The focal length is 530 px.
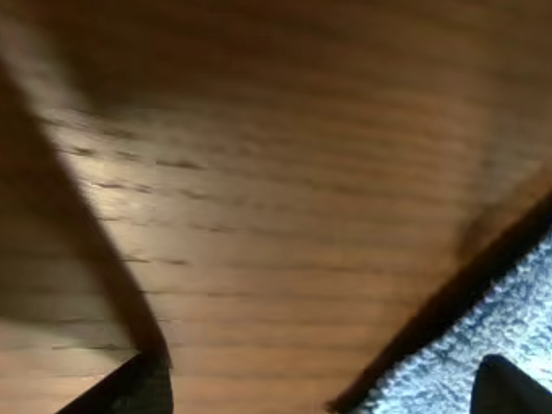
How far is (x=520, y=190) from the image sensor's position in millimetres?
93

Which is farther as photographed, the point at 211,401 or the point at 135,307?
the point at 211,401

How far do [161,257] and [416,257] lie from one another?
0.047 metres

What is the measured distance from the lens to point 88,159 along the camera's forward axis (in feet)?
0.220

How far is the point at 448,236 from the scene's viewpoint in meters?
0.097

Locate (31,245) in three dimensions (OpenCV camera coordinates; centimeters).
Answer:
(-3.3, 0.5, 7.4)

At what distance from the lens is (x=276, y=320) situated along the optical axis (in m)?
0.100

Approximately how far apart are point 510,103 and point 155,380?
7.5 cm

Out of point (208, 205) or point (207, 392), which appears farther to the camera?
point (207, 392)

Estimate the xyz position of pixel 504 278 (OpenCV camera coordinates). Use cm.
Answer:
(4.7, 1.5, 10.6)

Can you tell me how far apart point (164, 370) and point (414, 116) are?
0.064 meters

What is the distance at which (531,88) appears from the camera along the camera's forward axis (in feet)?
0.254

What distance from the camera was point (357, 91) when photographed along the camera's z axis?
70mm

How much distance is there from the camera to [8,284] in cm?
7.7

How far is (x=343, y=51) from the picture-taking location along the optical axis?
6.6 centimetres

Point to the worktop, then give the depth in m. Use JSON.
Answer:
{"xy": [278, 94], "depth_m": 0.068}

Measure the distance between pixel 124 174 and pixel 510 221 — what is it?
7.1cm
